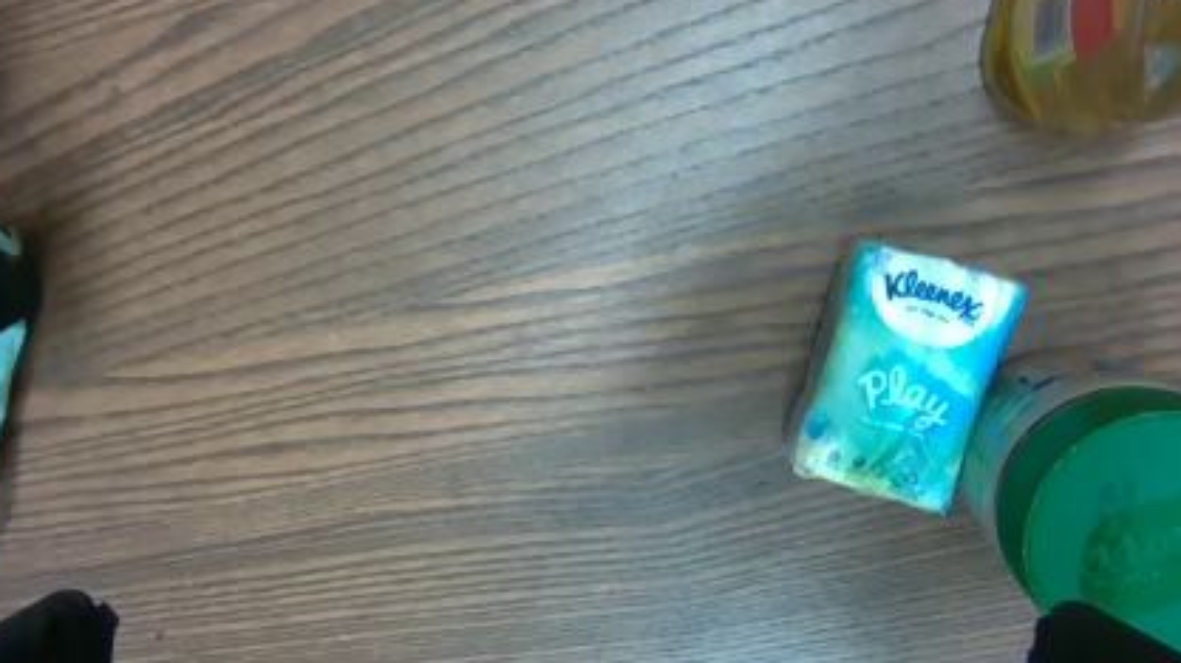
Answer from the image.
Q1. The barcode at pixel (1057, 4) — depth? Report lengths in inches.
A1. Around 8.6 inches

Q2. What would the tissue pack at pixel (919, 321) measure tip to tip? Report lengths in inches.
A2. Around 2.9 inches

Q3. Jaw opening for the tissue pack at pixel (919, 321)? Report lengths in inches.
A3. Around 2.0 inches

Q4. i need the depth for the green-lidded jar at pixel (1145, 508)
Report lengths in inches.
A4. Around 8.4 inches

